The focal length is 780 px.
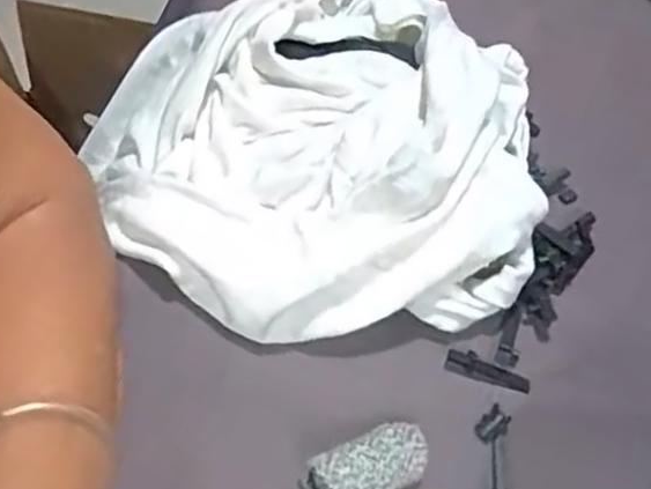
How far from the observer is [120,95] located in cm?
43.9

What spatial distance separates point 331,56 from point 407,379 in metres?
0.17

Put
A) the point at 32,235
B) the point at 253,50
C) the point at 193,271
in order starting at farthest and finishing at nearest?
the point at 253,50
the point at 193,271
the point at 32,235

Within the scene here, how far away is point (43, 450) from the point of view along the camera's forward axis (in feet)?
0.86

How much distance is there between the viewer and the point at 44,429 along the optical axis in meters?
0.27

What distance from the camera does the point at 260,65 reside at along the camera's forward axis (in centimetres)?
38.4

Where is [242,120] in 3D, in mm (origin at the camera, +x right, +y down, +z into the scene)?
(-41, -61, 375)

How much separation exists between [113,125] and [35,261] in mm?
151

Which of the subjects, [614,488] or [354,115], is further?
[354,115]

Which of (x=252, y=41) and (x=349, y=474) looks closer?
(x=349, y=474)

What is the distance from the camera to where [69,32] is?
29.41 inches

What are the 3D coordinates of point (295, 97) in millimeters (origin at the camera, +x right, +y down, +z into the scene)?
(-15, -73, 378)

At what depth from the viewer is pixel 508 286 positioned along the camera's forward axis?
13.19 inches

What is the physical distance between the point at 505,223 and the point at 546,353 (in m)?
0.06

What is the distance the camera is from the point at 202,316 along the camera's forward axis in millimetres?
346

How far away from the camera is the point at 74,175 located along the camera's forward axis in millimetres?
324

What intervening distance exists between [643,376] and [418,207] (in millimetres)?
121

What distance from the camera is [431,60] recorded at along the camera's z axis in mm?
369

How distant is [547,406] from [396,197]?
10.6 cm

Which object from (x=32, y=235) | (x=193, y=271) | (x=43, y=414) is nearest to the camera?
(x=43, y=414)

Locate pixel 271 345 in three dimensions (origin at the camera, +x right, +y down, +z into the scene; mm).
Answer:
(-23, 42, 337)

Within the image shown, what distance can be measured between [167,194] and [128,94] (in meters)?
0.11
